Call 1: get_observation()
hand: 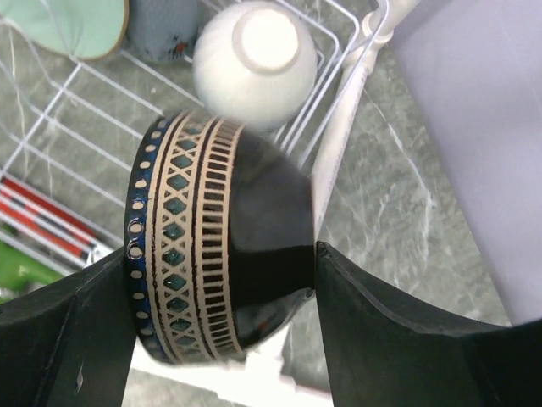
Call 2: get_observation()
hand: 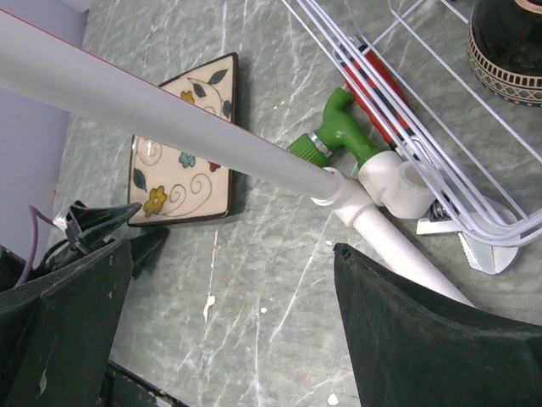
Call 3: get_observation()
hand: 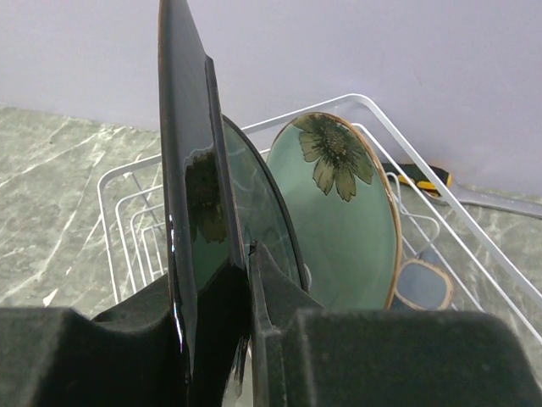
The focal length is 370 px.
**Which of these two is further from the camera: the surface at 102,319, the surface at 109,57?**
The surface at 109,57

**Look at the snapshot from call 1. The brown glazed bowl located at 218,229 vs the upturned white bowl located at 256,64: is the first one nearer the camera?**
Yes

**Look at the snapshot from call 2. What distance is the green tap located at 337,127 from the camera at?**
About 13.5 in

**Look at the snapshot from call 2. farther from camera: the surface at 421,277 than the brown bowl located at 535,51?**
Yes

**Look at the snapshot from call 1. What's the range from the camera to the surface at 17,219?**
About 12.2 in

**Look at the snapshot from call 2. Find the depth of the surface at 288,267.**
About 15.1 in

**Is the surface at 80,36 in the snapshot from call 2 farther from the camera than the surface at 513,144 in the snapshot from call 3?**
Yes

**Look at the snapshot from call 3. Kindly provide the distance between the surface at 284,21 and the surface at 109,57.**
About 9.8 in

